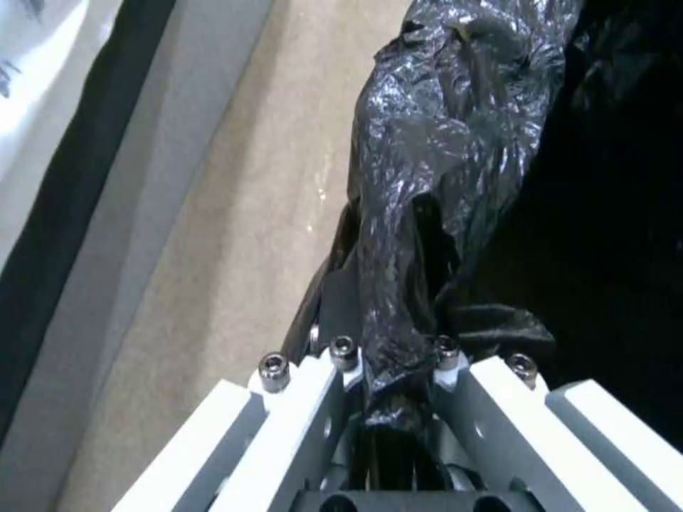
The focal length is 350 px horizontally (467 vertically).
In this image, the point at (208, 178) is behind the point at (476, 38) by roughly 47.4 cm.
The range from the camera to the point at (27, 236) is 27.8 cm.
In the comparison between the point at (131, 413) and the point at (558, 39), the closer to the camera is the point at (558, 39).
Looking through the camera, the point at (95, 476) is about 46.1 cm away.
